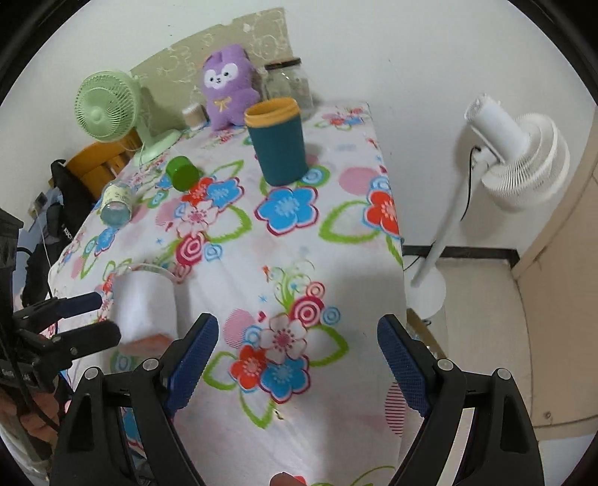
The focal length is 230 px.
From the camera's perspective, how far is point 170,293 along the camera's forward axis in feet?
0.646

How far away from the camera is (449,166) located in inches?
22.19

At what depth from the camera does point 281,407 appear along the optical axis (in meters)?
0.150

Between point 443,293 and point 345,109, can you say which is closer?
point 345,109

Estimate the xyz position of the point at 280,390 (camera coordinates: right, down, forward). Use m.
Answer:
(-0.014, 0.106, 0.158)

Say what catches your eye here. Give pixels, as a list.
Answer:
- white floor fan (520,157)

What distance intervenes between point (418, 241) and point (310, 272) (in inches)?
32.44

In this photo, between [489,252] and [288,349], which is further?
[489,252]

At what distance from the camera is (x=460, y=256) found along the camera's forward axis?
0.930 m

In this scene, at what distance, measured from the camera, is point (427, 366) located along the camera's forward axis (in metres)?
0.068

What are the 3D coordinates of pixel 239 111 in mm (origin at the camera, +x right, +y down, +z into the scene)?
(-133, -325, 436)

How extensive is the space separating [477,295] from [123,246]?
49.71 inches

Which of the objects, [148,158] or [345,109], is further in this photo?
[148,158]

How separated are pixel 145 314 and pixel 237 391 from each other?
0.100 m

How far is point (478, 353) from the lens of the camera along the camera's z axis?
2.250 feet

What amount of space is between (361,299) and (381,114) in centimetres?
52.8

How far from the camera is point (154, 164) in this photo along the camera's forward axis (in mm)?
463

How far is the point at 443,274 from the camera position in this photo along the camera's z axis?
931 millimetres
